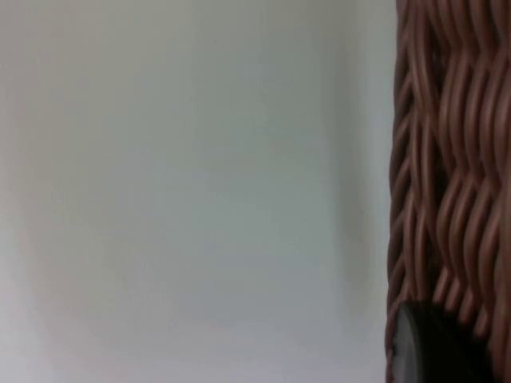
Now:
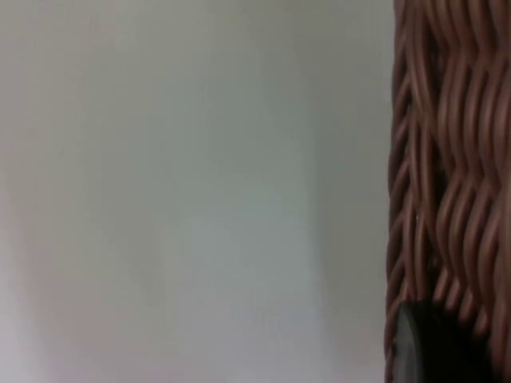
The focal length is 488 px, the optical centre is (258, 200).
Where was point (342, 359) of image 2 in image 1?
[337, 300]
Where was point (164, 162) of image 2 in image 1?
[190, 114]
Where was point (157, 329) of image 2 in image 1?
[178, 251]
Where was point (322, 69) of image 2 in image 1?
[327, 46]
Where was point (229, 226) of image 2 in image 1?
[242, 172]
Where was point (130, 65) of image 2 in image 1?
[166, 34]
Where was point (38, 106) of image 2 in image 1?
[94, 62]
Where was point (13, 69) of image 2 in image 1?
[77, 31]
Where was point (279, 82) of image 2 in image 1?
[288, 55]
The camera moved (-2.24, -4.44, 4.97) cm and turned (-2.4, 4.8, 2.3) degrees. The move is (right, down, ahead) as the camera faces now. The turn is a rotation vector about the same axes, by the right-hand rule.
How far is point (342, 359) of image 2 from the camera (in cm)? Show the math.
Same point in image 1: (337, 300)
Lens distortion: small
Corrected for the turn = (337, 300) rotated by (2.4, -4.8, -2.3) degrees = (299, 276)
Shift in y = 276 − 359 = -83 px
Pixels from centre = 276 − 200 = 76 px
Depth = (focal length × move down − pixels from centre × move ahead) / shift = (488 × (-4.44) − 76 × 4.97) / (-83) = (-2166.72 − 377.72) / (-83) = -2544.44 / (-83) = 30.7 cm
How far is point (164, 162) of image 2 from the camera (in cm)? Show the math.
Same point in image 1: (190, 114)
Lens distortion: small
Corrected for the turn = (190, 114) rotated by (2.4, -4.8, -2.3) degrees = (143, 95)
Shift in y = 95 − 162 = -67 px
Pixels from centre = 95 − 200 = -105 px
Depth = (focal length × move down − pixels from centre × move ahead) / shift = (488 × (-4.44) − (-105) × 4.97) / (-67) = (-2166.72 − (-521.85)) / (-67) = -1644.87 / (-67) = 24.6 cm
